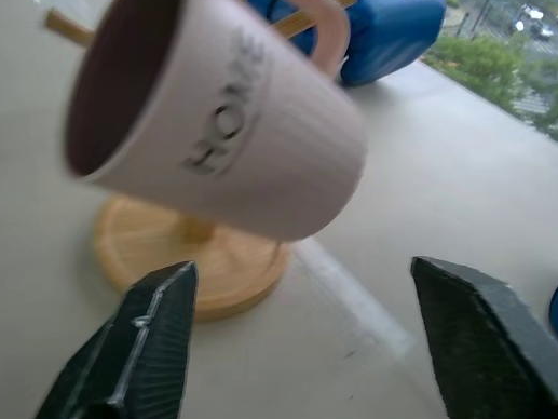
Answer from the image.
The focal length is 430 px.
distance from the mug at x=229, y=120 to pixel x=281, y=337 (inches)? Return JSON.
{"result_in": 5.4}

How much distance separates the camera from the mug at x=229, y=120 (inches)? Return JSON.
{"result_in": 5.3}

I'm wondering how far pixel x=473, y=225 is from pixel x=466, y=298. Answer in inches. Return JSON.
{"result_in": 10.9}

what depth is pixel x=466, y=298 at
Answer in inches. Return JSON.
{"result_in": 3.0}

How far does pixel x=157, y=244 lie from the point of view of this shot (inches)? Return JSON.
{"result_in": 9.7}

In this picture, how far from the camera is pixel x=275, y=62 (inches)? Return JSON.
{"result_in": 5.7}

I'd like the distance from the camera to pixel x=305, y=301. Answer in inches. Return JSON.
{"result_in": 9.8}

